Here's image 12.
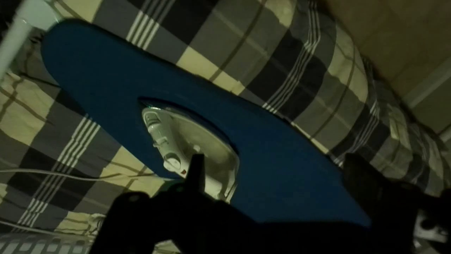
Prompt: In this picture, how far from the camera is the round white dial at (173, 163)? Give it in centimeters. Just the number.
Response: 45.4

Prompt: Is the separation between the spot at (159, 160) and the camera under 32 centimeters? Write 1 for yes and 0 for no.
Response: 0

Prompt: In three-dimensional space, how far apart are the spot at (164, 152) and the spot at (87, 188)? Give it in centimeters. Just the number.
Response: 31.9

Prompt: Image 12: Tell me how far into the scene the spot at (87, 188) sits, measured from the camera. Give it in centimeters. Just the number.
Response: 64.6

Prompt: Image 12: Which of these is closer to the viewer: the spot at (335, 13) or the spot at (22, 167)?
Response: spot at (22, 167)

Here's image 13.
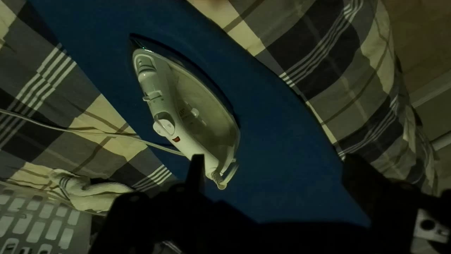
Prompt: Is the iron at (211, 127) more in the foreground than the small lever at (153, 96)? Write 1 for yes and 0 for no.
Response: 0

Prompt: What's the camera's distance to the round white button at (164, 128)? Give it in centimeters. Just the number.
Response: 35.8

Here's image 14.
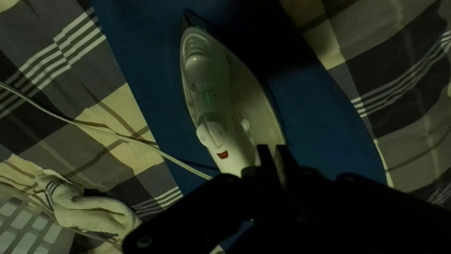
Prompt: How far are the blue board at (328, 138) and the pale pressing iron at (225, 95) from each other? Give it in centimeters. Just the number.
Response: 20.8

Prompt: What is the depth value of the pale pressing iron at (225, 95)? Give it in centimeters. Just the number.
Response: 27.5

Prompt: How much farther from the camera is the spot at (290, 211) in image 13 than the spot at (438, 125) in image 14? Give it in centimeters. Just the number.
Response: 33.5

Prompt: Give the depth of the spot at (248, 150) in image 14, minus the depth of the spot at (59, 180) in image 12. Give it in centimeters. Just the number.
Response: -29.4

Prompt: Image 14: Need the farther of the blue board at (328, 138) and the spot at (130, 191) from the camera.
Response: spot at (130, 191)

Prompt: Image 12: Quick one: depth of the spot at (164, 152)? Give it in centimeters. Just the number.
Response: 46.3

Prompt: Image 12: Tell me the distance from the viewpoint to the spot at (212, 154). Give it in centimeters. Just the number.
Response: 55.4

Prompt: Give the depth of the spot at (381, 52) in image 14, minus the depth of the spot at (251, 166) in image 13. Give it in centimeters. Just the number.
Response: -27.5

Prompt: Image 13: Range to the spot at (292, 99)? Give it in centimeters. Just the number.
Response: 50.2

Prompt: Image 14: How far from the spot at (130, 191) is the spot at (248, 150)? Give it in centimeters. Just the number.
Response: 31.4

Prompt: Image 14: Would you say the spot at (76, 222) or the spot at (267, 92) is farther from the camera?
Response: spot at (76, 222)

